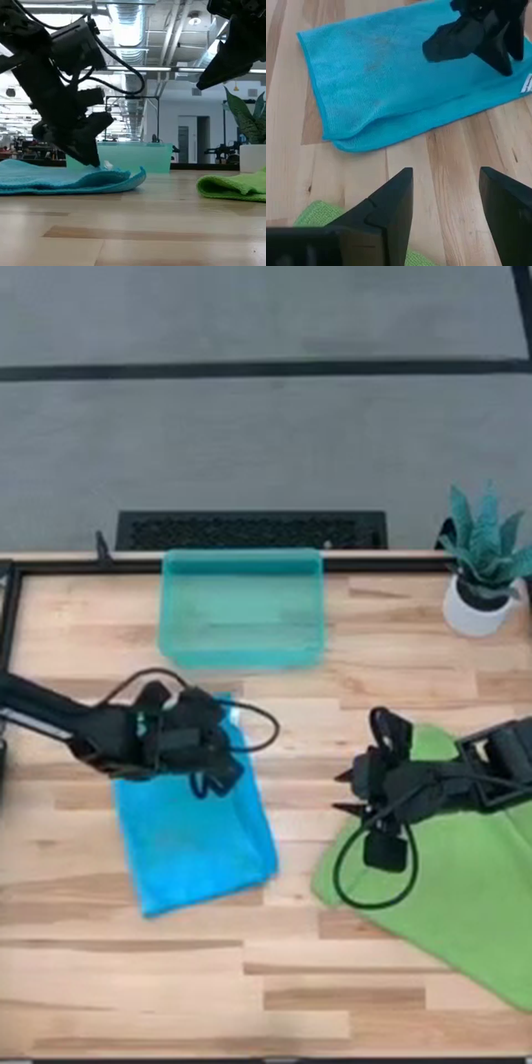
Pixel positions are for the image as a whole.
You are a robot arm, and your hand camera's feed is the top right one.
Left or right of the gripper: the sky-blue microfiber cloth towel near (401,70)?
left
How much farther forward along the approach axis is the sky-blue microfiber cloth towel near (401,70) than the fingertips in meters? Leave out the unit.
0.216
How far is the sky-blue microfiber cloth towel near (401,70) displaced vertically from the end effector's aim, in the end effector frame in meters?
up: 0.025
